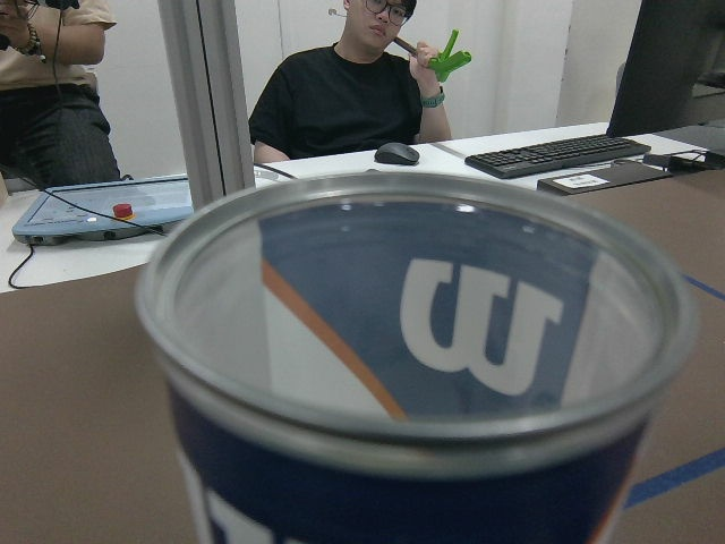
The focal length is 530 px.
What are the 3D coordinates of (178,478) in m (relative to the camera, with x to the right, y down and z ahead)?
(-0.108, 0.120, 0.307)

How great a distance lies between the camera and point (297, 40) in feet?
7.70

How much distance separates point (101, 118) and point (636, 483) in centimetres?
145.1

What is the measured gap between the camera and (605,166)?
1183 millimetres

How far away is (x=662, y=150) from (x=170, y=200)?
112.6 cm

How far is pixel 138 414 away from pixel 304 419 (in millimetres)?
280

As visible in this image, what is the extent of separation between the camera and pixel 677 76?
2.832ft

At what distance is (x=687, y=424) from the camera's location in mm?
336

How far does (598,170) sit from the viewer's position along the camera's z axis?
931mm

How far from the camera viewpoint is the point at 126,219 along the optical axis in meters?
0.86

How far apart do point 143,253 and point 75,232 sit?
0.401ft

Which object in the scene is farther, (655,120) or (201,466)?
(655,120)

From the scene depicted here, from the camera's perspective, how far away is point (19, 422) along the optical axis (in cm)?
35.0

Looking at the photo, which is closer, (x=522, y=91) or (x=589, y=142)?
(x=589, y=142)

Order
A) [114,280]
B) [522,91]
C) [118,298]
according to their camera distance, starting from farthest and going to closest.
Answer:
1. [522,91]
2. [114,280]
3. [118,298]

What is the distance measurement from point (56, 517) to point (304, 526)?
0.24 meters

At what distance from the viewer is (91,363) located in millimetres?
406

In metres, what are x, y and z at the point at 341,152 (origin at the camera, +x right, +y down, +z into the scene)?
(-0.060, -0.346, 1.492)

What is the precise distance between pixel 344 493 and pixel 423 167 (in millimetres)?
1120

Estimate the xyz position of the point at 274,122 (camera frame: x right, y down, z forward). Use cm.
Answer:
(-25.4, -43.7, 151.8)

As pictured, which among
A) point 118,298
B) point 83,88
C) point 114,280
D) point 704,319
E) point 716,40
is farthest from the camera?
point 83,88

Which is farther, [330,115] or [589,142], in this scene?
[330,115]

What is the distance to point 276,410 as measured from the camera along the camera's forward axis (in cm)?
12.3
